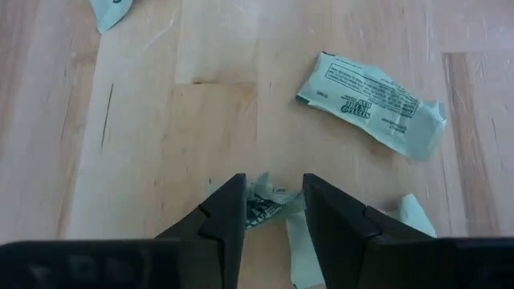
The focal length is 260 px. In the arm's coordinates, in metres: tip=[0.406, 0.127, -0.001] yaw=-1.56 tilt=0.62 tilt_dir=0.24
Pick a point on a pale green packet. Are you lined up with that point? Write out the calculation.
Pale green packet: pixel (348, 88)
Going straight down, the gripper lands at: (280, 187)
Gap right in the image ≈ 0.031 m
Gap up in the image ≈ 0.045 m
Image right, in the arm's axes = (cos(yaw), sin(yaw)) = (cos(-1.56), sin(-1.56)) = (0.011, -1.000)
Image up, in the arm's axes = (-sin(yaw), cos(yaw)) = (1.000, 0.011)
Move = gap right × image right + gap up × image up = 0.031 × (0.011, -1.000) + 0.045 × (1.000, 0.011) = (0.045, -0.031) m
New position = tip + move = (0.406, 0.127) + (0.045, -0.031) = (0.451, 0.096) m
Length of the move = √(0.045² + (-0.031)²) = 0.055 m
Lined up (within 0.02 m)? 0.055 ≥ 0.02, so no
